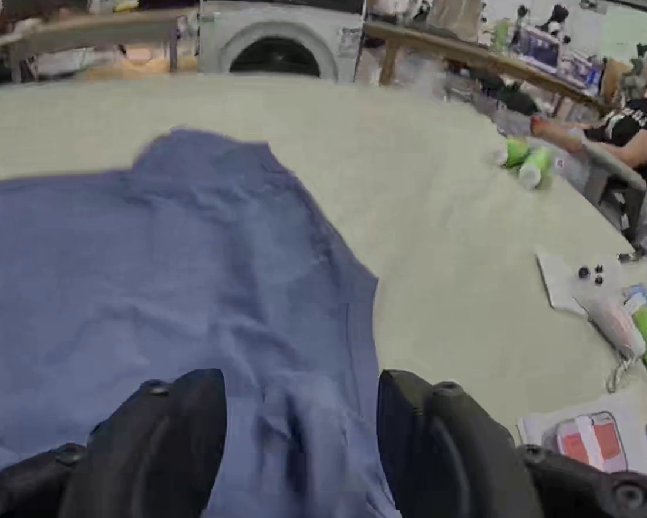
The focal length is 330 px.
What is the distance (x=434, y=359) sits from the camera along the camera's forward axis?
10.41 inches

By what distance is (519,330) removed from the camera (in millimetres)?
296

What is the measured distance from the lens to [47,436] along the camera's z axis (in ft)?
0.49

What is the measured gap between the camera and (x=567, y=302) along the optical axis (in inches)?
13.01

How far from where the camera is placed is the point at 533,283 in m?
0.36

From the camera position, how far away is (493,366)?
261 millimetres
